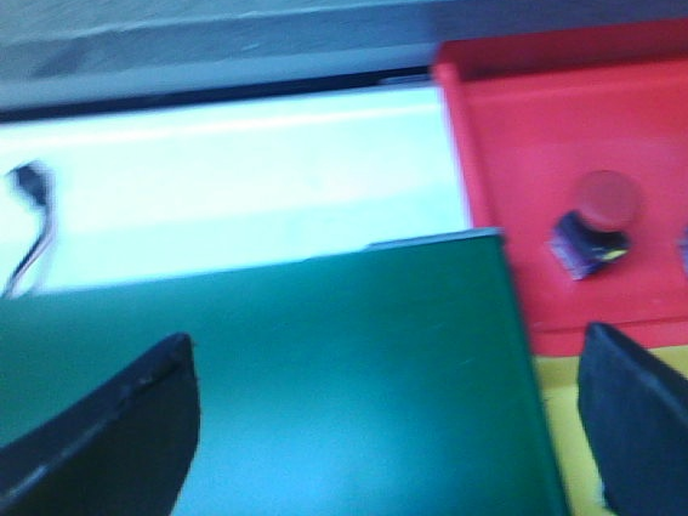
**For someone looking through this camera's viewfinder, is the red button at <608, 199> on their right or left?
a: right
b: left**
a

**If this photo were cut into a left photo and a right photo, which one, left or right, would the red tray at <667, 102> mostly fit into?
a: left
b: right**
b

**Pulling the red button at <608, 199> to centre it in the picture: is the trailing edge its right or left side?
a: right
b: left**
a

